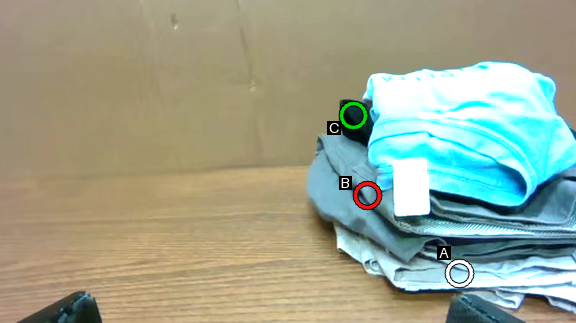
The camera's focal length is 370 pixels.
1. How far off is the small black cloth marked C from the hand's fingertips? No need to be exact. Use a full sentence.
From the fingertips, the distance to the small black cloth marked C comes to 391 mm.
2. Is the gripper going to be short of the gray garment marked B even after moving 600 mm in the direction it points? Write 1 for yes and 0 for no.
0
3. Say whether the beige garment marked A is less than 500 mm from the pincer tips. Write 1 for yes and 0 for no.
1
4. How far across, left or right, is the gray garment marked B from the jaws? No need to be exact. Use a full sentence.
The TCP must translate sideways to align with the gray garment marked B, by 90 mm to the right.
